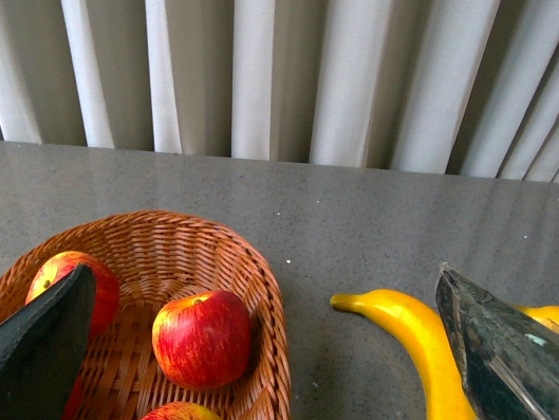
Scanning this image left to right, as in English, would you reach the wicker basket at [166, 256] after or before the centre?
Before.

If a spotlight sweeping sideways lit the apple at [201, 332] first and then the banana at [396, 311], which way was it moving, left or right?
Right.

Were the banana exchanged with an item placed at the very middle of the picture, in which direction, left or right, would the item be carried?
Right.

